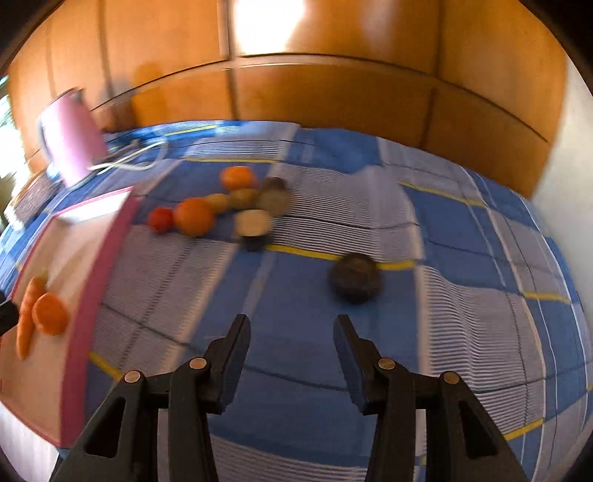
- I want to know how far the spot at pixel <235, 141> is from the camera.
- Maybe 34.0 cm.
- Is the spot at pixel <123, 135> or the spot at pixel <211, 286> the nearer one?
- It's the spot at pixel <211, 286>.
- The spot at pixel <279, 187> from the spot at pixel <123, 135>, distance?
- Estimated: 54.9 cm.
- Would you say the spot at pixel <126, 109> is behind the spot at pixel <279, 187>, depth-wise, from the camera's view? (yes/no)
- Yes.
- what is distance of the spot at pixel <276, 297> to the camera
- It's 17.1 cm away.
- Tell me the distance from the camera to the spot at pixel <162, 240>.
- Close to 21.1 cm.
